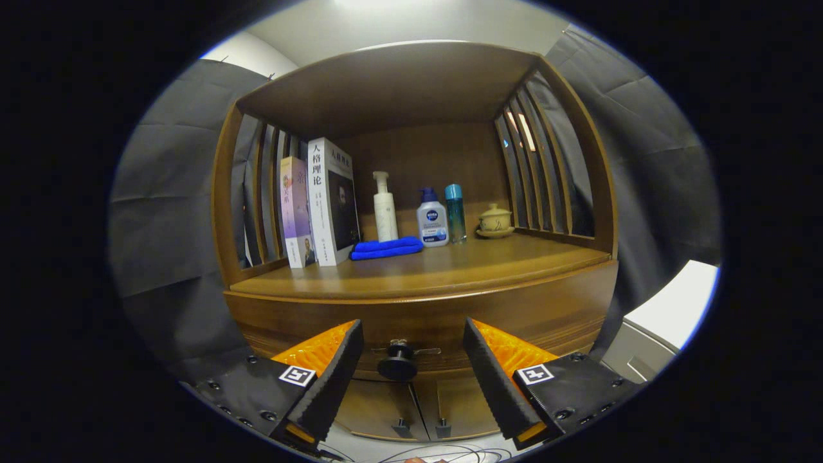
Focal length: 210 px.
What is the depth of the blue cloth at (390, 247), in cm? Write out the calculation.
Physical size: about 13.3 cm
Opposite edges: (352, 252), (422, 244)
Size in pixels = sqrt((422 - 352)^2 + (252 - 244)^2) = 70 px
Depth = focal length * physical size / size in pixels = 210 * 13.3 / 70 = 39.9 cm
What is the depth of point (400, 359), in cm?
15.9
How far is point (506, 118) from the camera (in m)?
0.405
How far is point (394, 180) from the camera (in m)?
0.530
